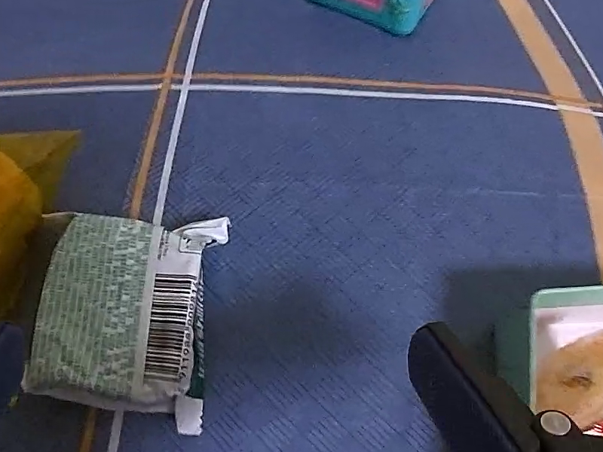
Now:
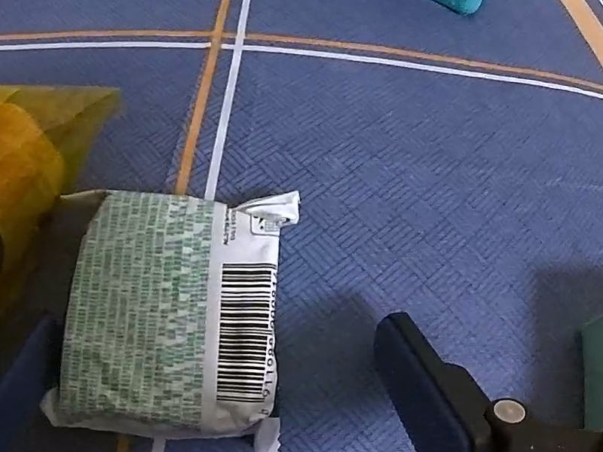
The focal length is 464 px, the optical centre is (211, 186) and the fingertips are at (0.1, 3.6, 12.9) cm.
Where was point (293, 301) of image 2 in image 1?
[223, 303]
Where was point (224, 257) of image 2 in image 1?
[157, 268]
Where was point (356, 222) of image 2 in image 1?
[278, 237]
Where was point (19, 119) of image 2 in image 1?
[3, 161]
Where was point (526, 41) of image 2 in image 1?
[460, 56]
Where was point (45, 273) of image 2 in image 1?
[32, 278]
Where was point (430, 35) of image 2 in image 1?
[362, 60]
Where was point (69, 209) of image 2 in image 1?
[48, 227]
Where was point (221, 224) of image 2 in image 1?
[157, 243]
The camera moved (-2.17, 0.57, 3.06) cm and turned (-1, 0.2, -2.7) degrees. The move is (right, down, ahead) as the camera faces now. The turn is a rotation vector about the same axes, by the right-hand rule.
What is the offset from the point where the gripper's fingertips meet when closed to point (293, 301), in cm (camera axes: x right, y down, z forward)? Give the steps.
Same point in image 1: (223, 303)
Lens distortion: small
Corrected for the turn = (223, 303) rotated by (1, -0.2, 2.7) degrees = (216, 295)
Parallax in x = 216 - 293 = -77 px
Pixels from centre = 216 - 211 = 5 px
Depth = (focal length * move right - pixels from centre * move ahead) / parallax = (464 * (-2.17) - 5 * 3.06) / (-77) = (-1006.88 - 15.3) / (-77) = -1022.18 / (-77) = 13.3 cm
Right of the camera = (x - centre x) * depth / focal length = (293 - 211) * 13.3 / 464 = 2.4 cm
Down from the camera = (y - centre y) * depth / focal length = (301 - 186) * 13.3 / 464 = 3.3 cm
From the fingertips = (right, down, depth) - fingertips = (2.4, 3.3, 13.3) - (0.1, 3.6, 12.9) = (2.3, -0.3, 0.4) cm
Between the fingers? maybe
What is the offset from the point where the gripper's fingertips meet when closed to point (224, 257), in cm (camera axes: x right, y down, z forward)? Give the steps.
Same point in image 1: (157, 268)
Lens distortion: small
Corrected for the turn = (157, 268) rotated by (1, -0.2, 2.7) degrees = (152, 257)
Parallax in x = 152 - 224 = -72 px
Pixels from centre = 152 - 211 = -59 px
Depth = (focal length * move right - pixels from centre * move ahead) / parallax = (464 * (-2.17) - (-59) * 3.06) / (-72) = (-1006.88 - (-180.54)) / (-72) = -826.34 / (-72) = 11.5 cm
Right of the camera = (x - centre x) * depth / focal length = (224 - 211) * 11.5 / 464 = 0.3 cm
Down from the camera = (y - centre y) * depth / focal length = (257 - 186) * 11.5 / 464 = 1.8 cm
From the fingertips = (right, down, depth) - fingertips = (0.3, 1.8, 11.5) - (0.1, 3.6, 12.9) = (0.2, -1.8, -1.4) cm
Between the fingers? no
